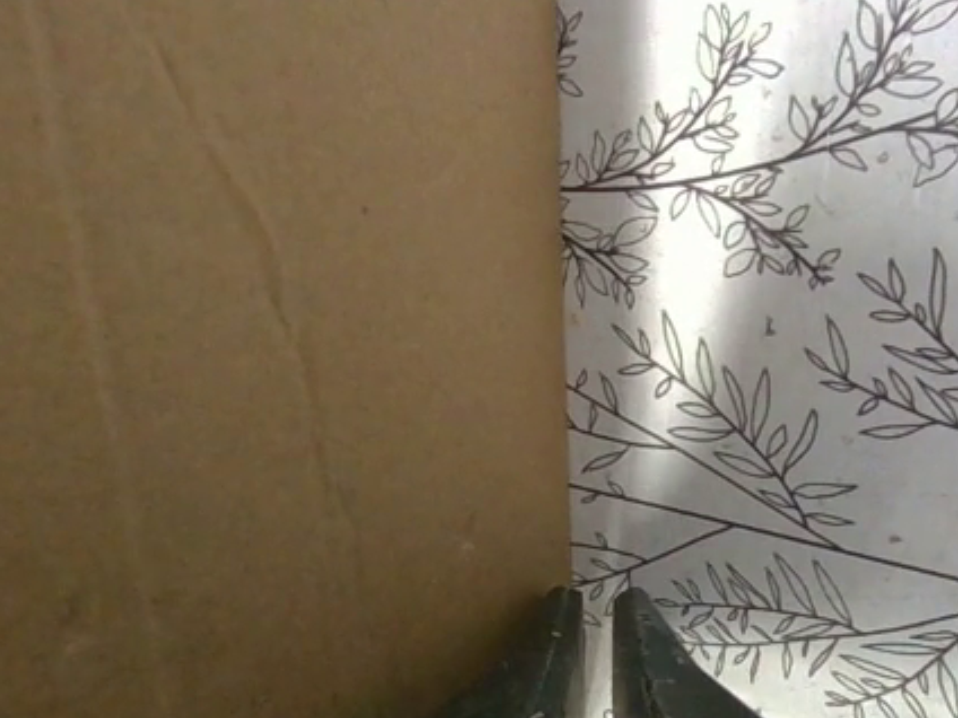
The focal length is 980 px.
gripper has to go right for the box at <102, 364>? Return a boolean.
False
